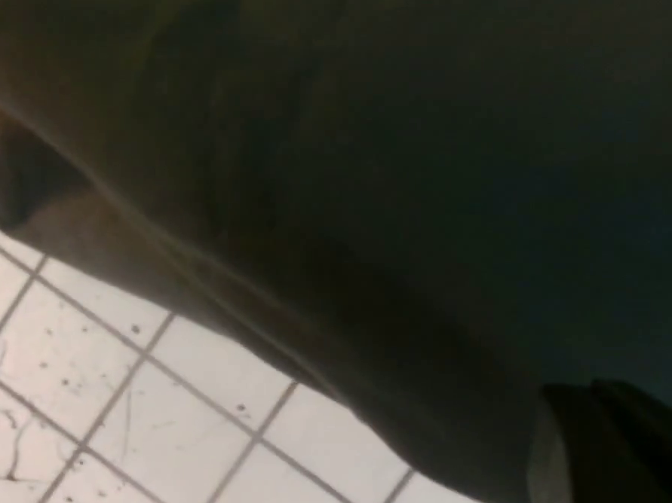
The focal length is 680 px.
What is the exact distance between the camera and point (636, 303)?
18.0 cm

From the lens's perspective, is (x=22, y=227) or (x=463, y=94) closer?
(x=463, y=94)

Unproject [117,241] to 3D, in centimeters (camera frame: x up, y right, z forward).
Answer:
(0.3, -6.8, 21.5)

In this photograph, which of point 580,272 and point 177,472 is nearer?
point 580,272

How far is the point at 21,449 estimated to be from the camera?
0.242 meters

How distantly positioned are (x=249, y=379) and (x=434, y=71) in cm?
11.8

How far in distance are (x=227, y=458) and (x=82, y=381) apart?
57mm

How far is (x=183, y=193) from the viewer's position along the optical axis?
17.5 cm

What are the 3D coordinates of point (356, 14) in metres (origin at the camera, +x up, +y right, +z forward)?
(0.063, 0.005, 0.182)

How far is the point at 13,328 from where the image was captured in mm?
241

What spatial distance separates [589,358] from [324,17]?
114mm

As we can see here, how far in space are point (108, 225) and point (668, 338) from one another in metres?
0.165

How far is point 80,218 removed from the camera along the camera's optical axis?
0.218 metres

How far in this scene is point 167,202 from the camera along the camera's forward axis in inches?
6.87

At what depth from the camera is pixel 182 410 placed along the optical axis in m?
0.234

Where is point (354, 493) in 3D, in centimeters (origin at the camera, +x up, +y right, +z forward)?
(-8.1, 0.6, 22.7)

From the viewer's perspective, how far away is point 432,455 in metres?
0.179

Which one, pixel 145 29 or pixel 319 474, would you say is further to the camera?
pixel 319 474

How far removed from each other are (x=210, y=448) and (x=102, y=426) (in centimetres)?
3.9

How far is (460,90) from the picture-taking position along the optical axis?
0.181 meters
